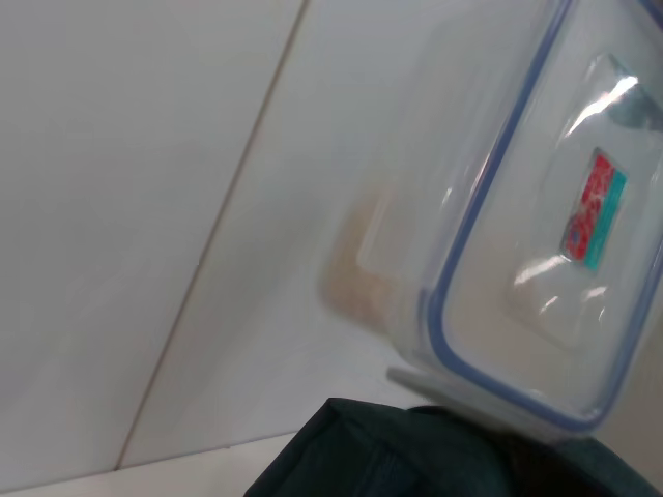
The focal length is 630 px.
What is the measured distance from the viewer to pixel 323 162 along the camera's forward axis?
419 mm

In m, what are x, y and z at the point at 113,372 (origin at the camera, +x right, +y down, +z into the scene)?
(-0.124, 0.071, 0.373)

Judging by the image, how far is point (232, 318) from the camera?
1.396 ft

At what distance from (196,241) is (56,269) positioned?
82 mm

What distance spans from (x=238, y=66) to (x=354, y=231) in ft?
0.59

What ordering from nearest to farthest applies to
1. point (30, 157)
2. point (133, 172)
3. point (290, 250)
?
1. point (30, 157)
2. point (133, 172)
3. point (290, 250)

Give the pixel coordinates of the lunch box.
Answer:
(518, 260)

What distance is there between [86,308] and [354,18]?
0.23 m

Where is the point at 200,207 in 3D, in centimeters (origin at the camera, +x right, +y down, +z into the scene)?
(-7.1, -2.5, 36.2)

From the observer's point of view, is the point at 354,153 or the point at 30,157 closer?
the point at 30,157

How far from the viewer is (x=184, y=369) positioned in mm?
416

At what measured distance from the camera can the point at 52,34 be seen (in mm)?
265

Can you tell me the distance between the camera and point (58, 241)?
31.0cm

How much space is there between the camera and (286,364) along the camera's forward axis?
0.50 m

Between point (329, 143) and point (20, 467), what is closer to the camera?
point (20, 467)

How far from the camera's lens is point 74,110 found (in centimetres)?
28.6

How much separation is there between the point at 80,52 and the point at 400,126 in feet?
0.80

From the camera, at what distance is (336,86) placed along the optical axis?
39.6cm
